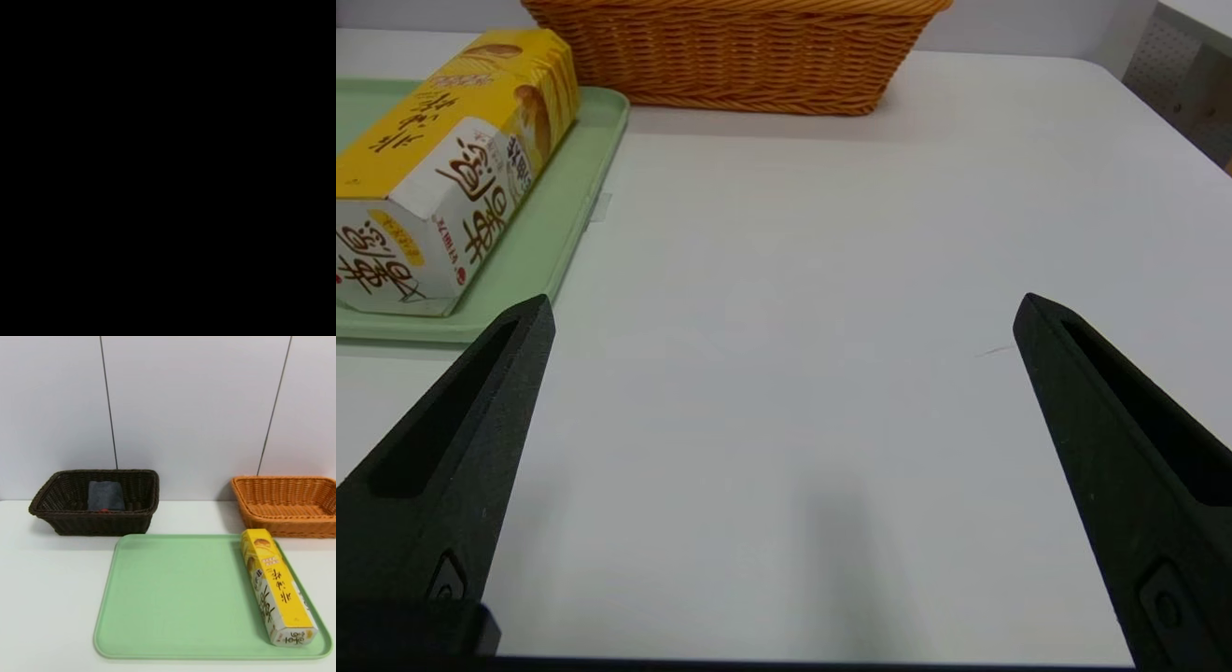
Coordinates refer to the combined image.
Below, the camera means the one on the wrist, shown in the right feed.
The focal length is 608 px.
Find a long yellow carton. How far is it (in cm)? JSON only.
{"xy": [436, 164], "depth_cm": 25.5}
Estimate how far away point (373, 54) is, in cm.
52.0
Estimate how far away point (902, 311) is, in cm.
28.8
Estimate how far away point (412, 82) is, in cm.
45.0
